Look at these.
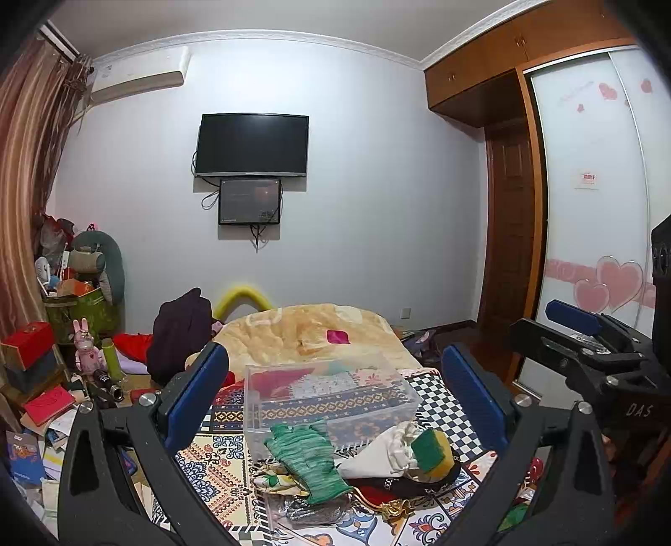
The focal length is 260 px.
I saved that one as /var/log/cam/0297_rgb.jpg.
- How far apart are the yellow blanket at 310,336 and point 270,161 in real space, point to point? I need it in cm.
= 114.0
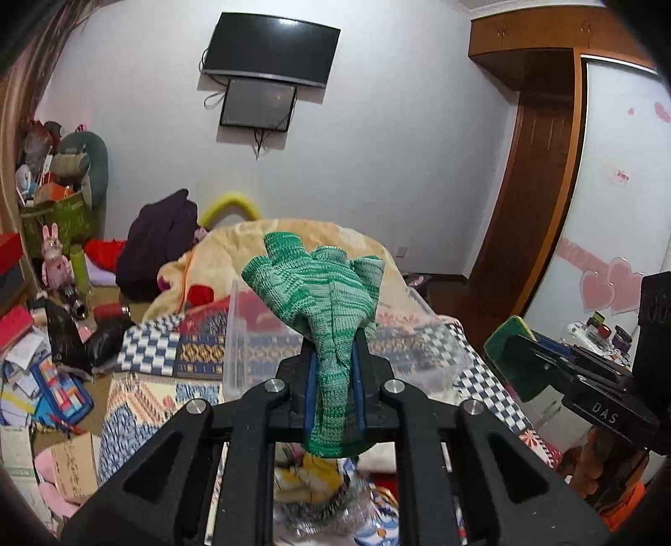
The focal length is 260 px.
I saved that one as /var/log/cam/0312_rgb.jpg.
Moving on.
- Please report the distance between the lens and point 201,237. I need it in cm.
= 82.5
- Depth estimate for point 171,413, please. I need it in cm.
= 19.4
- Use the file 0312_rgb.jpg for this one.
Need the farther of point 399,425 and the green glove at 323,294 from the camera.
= green glove at 323,294
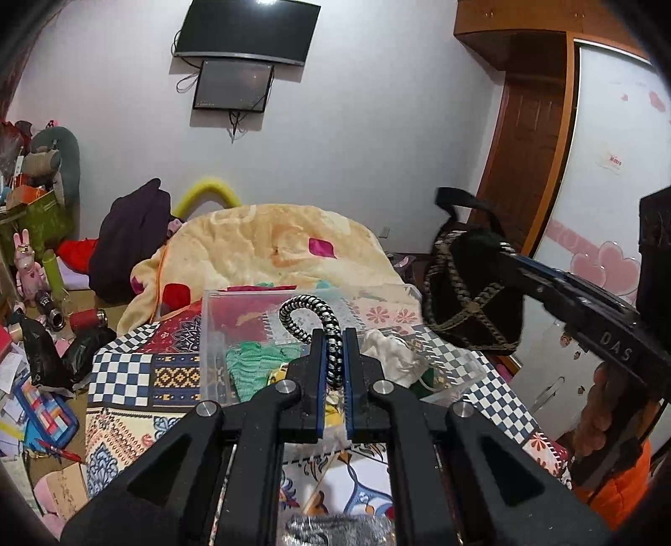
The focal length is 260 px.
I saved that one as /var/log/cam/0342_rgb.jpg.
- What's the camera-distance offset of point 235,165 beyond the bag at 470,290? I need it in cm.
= 114.5
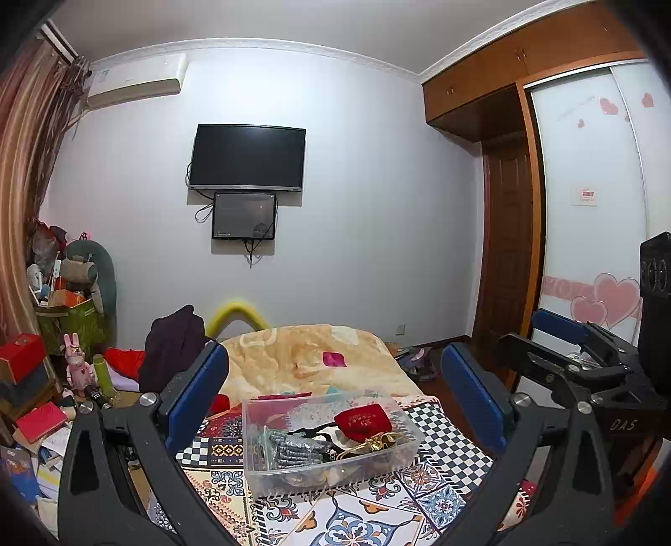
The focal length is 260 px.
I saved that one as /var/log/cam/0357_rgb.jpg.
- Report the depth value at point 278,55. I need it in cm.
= 142.1
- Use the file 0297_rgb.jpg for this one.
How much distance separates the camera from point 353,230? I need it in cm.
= 181.8
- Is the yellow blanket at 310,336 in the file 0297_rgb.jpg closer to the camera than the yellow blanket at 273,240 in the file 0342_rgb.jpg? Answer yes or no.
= no
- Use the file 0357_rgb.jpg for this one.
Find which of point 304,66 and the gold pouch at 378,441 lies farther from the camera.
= point 304,66
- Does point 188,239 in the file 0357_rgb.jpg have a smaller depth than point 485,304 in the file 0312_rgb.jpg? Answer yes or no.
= yes
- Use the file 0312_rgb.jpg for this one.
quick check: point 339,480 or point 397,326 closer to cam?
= point 339,480
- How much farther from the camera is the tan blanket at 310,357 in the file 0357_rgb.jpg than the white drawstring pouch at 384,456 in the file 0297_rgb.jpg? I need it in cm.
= 63.3
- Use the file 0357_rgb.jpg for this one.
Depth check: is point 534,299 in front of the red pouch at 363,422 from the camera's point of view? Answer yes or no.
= no
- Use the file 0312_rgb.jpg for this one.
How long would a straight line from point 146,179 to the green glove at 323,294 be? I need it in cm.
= 165.4
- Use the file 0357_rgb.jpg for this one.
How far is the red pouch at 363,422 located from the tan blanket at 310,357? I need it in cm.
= 59.7
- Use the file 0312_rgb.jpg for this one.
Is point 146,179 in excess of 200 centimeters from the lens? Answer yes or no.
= no
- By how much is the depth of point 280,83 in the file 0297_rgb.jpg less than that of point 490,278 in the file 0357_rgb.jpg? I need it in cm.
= 64.1
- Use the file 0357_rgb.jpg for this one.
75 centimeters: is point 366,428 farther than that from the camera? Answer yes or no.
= no
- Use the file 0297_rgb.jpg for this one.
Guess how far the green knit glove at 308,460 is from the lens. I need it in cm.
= 23.2
